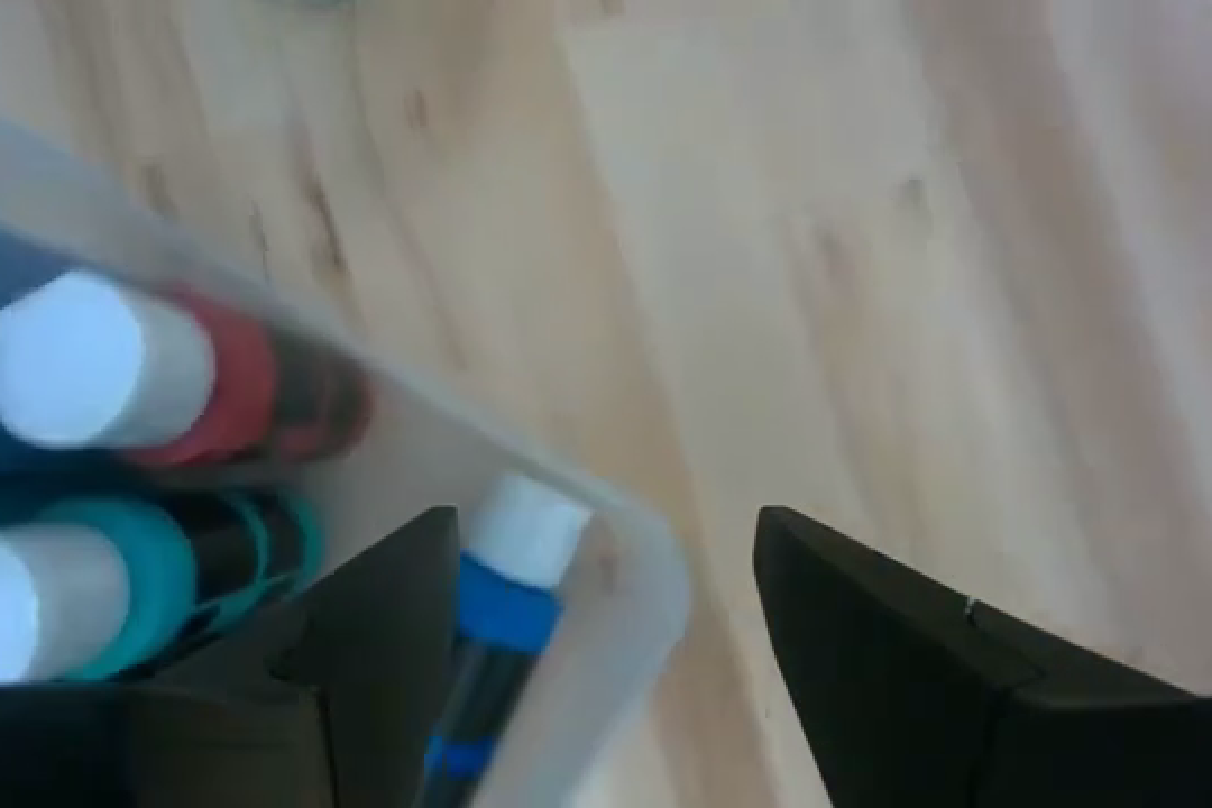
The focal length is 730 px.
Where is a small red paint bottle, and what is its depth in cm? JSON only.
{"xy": [153, 378], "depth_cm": 11.4}
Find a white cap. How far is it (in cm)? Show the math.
Position in the image: (97, 357)
Edge pixels: (97, 274), (97, 447)
Size in the image = 447 - 274 = 173 px
Physical size ≈ 2.6 cm
Depth = focal length * physical size / size in the image = 730 * 2.6 / 173 = 11.0 cm
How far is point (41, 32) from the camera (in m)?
0.220
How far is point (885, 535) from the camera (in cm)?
19.7
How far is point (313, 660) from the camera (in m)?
0.060
